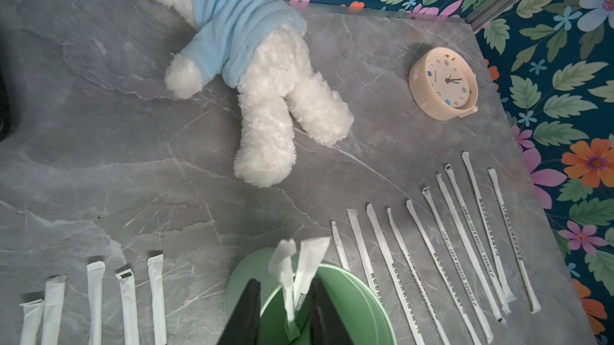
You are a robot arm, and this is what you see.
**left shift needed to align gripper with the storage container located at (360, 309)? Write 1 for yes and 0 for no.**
0

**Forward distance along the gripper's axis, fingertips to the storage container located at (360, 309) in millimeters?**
42

